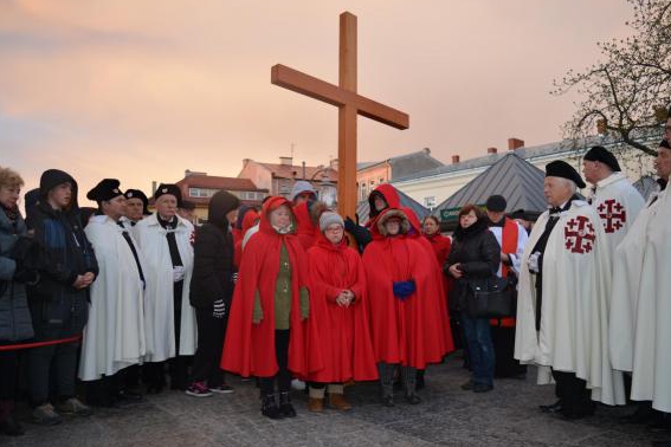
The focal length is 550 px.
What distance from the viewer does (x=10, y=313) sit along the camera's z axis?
4.54m

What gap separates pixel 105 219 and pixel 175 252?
0.86 m

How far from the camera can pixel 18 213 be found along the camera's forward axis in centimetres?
490

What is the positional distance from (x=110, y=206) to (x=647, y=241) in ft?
16.2

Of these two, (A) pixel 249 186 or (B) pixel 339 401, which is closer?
(B) pixel 339 401

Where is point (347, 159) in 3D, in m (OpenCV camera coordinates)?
(0.15, -0.81, 6.82)

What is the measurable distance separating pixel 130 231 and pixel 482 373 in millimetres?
4195

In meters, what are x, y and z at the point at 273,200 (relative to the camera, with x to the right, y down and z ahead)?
(-0.60, -0.22, 5.29)

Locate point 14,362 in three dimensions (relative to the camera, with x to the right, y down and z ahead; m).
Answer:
(-2.72, 1.18, 4.62)

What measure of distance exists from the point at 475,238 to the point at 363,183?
162 ft

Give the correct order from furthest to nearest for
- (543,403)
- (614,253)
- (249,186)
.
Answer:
(249,186)
(543,403)
(614,253)

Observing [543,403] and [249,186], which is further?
[249,186]

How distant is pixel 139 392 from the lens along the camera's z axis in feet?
19.5

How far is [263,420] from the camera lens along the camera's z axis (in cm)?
486

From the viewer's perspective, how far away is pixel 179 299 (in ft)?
20.2

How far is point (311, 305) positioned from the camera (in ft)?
17.4

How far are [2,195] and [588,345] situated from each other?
524 cm

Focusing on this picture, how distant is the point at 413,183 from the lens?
4600 cm

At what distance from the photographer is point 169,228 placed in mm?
6173

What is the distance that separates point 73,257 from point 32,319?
64cm

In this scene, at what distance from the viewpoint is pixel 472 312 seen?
610 centimetres

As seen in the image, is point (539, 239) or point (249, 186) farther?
point (249, 186)

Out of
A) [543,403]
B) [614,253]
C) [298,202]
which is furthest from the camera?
[298,202]
